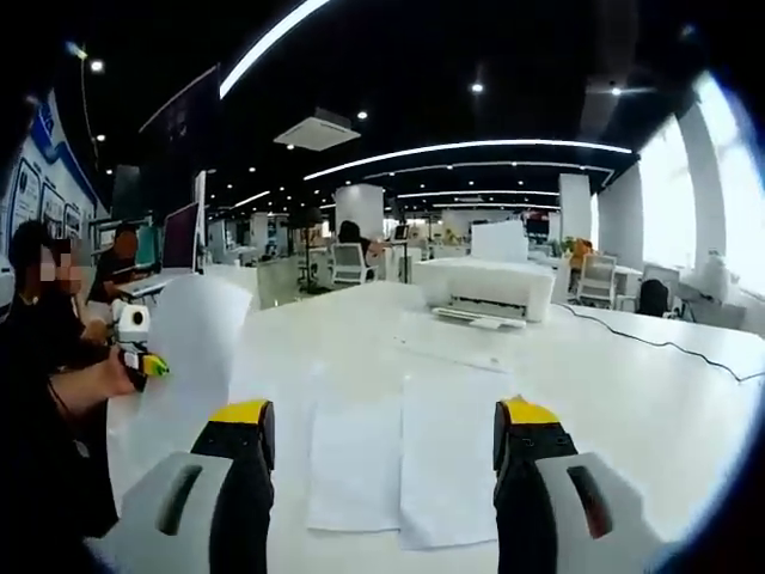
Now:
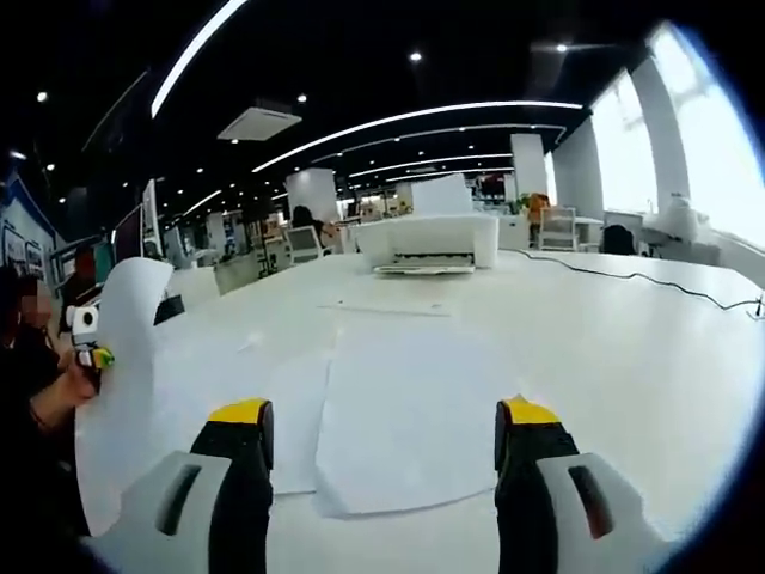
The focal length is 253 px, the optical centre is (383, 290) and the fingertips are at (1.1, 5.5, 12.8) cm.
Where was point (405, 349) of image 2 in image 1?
[471, 404]
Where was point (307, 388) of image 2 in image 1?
[379, 431]
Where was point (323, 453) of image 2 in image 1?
[407, 498]
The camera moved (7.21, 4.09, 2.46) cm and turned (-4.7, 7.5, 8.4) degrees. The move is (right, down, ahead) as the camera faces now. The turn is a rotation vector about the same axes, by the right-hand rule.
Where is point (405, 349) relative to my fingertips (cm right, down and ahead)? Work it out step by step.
Same point in image 1: (471, 404)
Lens distortion: too large to triangulate
Depth by eye ≈ 31.7 cm
Right of the camera ≈ 2.9 cm
Down from the camera ≈ 7.6 cm
Offset = (right, down, depth) - fingertips = (2.9, 7.6, 31.7) - (1.1, 5.5, 12.8) = (1.8, 2.1, 18.9) cm
Would the fingertips close on that exact spot? no
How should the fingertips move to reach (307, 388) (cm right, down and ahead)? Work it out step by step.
Same point in image 1: (379, 431)
Lens distortion: too large to triangulate
Depth by eye ≈ 25.9 cm
Right of the camera ≈ -8.5 cm
Down from the camera ≈ 10.9 cm
Offset = (right, down, depth) - fingertips = (-8.5, 10.9, 25.9) - (1.1, 5.5, 12.8) = (-9.6, 5.4, 13.1) cm
Would the fingertips close on that exact spot? no
